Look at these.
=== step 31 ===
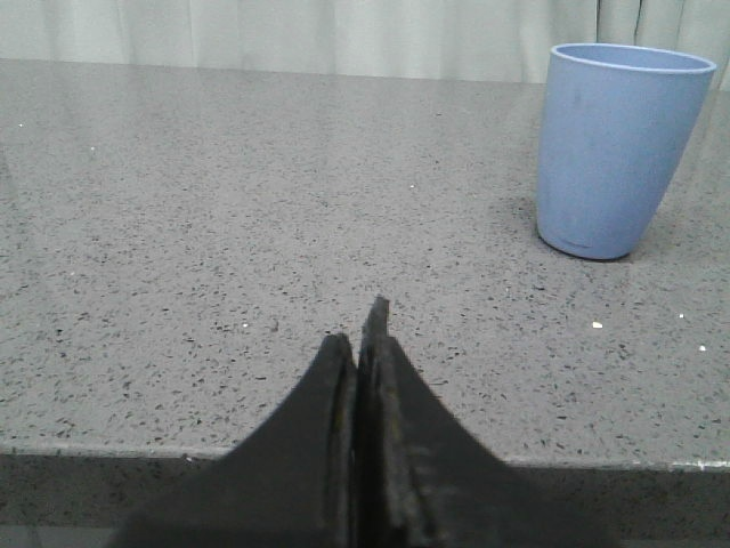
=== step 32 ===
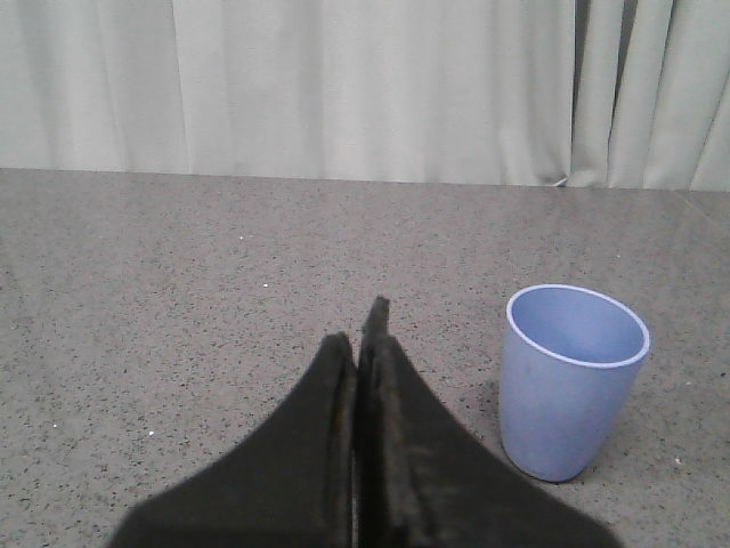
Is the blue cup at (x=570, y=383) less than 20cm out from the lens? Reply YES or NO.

NO.

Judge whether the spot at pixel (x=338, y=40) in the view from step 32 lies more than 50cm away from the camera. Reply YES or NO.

YES.

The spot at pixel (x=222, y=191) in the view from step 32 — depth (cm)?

73.6cm.

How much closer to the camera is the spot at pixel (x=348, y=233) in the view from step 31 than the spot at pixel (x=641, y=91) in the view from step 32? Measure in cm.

40.2cm.

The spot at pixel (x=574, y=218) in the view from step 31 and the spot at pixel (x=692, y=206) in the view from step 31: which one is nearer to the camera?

The spot at pixel (x=574, y=218) in the view from step 31.

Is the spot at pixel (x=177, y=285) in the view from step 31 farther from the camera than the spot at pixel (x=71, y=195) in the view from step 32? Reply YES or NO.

NO.

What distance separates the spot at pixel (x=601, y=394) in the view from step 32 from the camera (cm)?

30.2cm.

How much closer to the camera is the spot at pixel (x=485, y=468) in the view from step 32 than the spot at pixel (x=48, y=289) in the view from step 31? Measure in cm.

19.4cm.

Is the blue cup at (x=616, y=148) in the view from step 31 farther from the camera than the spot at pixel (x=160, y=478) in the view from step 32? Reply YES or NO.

NO.

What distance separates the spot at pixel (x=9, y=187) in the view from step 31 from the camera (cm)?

37.1cm.

